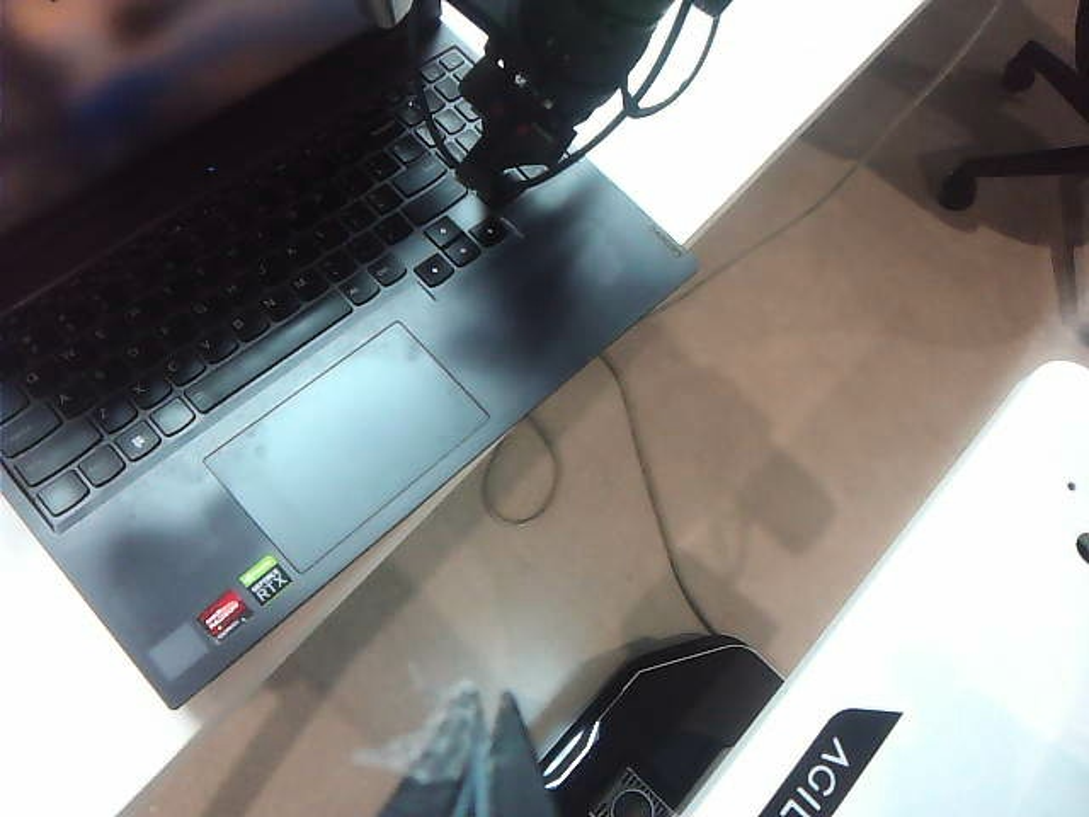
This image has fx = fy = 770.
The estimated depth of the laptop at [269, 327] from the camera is 41 cm.
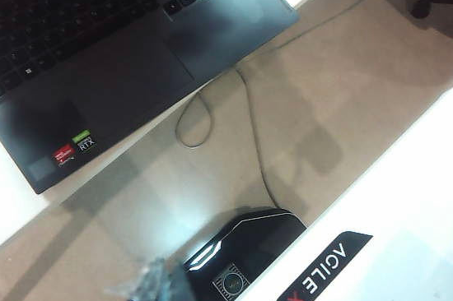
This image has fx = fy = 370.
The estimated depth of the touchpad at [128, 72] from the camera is 40 cm.
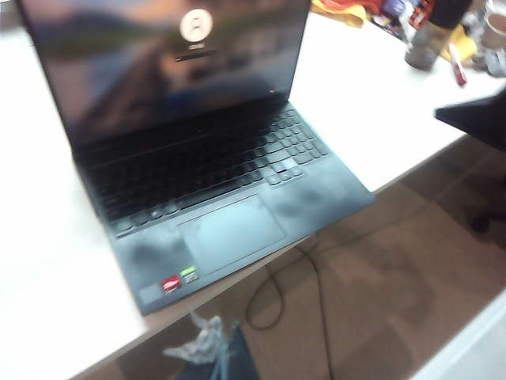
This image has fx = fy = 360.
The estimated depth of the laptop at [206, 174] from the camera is 50 cm.
